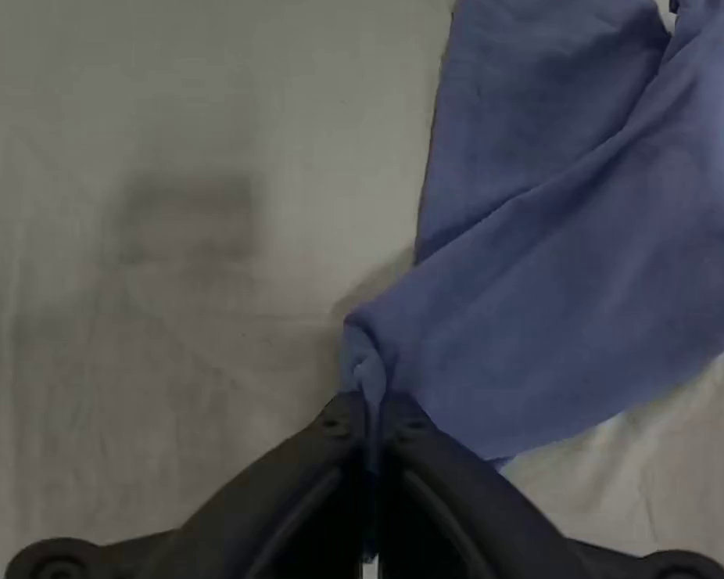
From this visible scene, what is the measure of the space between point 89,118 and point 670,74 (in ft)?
0.99

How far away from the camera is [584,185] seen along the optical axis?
17.8 cm

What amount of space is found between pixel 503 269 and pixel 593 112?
12.2 centimetres

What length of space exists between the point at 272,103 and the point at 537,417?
0.15 meters

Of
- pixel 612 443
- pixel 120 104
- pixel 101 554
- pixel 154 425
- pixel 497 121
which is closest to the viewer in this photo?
pixel 101 554

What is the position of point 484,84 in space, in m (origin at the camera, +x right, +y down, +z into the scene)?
(0.059, -0.097, 0.192)

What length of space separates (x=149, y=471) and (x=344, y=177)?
0.367ft

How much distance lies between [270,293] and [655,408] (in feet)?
0.56

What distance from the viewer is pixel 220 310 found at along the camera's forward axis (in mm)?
124

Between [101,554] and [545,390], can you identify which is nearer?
[101,554]

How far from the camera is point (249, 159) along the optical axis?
14.2 cm

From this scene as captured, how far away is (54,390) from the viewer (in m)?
0.10

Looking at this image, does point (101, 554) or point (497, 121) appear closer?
point (101, 554)

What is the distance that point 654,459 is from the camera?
0.523 ft

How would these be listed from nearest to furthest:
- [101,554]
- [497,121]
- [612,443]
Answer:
1. [101,554]
2. [612,443]
3. [497,121]

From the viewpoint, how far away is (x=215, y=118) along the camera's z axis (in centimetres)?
14.3

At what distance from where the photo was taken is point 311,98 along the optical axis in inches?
6.23

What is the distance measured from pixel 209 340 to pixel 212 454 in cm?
3.1

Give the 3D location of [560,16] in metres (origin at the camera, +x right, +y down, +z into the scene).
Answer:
(0.131, -0.174, 0.231)

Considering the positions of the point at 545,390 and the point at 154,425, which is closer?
the point at 154,425

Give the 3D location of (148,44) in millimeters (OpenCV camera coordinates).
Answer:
(-86, -93, 143)

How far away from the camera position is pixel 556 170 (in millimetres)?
182

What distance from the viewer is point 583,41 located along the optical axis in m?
0.23
